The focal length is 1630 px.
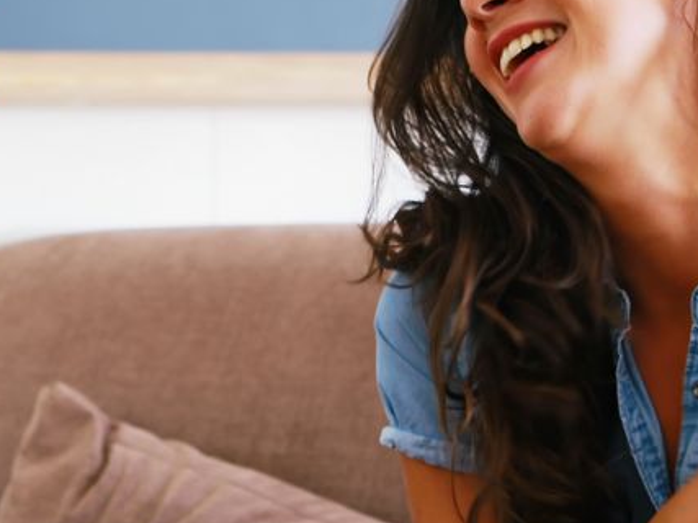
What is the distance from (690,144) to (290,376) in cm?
66

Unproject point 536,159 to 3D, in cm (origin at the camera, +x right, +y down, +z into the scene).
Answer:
(17, -9, 151)

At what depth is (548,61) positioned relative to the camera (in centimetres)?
137

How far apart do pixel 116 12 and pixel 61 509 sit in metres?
1.76

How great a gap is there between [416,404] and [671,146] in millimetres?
310

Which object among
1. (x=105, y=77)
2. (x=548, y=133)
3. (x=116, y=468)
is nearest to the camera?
(x=548, y=133)

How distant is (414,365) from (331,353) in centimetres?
42

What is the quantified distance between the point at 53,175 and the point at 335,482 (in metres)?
1.62

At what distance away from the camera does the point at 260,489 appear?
1.77 m

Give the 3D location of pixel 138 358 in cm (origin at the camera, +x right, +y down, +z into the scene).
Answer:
(-26, 12, 198)

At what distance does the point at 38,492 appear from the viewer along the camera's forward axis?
5.95 feet

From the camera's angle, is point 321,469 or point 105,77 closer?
point 321,469

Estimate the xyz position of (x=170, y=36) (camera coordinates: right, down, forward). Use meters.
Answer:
(-0.37, -0.47, 3.37)

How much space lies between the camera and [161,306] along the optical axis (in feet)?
6.59

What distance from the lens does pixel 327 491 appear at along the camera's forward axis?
1839 millimetres

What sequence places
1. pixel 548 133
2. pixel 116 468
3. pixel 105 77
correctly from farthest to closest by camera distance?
pixel 105 77, pixel 116 468, pixel 548 133

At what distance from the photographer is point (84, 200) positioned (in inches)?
130

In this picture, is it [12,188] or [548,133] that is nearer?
[548,133]

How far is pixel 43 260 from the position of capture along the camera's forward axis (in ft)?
7.01

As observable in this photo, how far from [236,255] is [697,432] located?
0.81 metres

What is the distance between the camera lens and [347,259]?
6.37ft

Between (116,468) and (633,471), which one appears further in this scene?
(116,468)

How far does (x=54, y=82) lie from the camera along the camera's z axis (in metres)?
3.22
